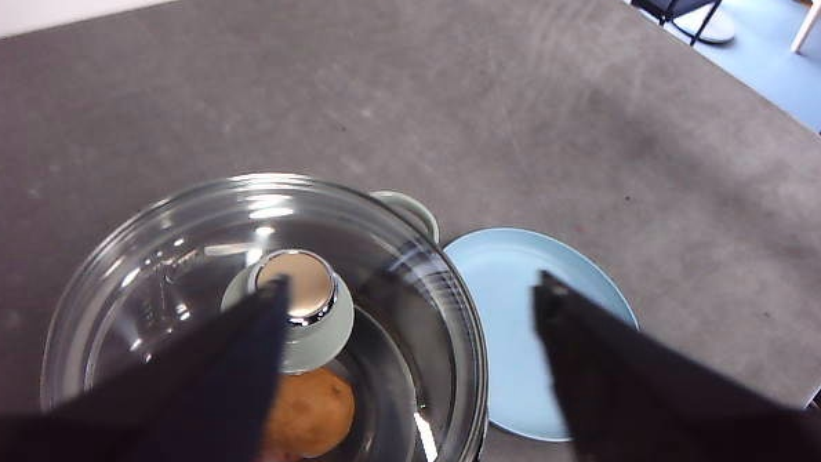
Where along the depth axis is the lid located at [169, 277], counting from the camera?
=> 39.6 centimeters
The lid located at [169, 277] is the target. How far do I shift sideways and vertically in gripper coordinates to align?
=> left 15.4 centimeters; down 13.3 centimeters
